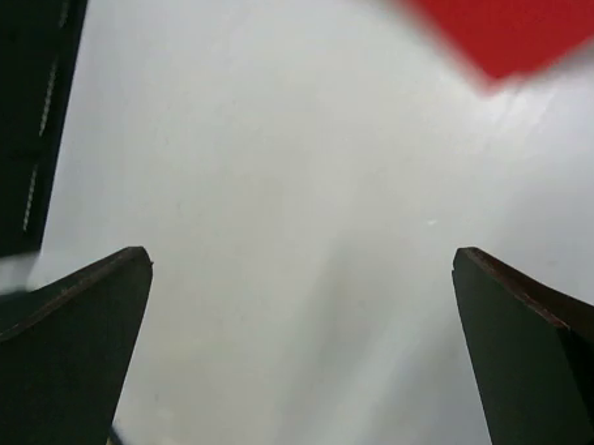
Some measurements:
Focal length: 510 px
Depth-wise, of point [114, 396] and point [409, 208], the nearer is point [114, 396].
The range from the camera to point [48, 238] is 0.411 m.
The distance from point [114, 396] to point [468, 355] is 0.211 m.
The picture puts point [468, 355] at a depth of 0.284 m.
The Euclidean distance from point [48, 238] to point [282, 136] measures 0.220 m.
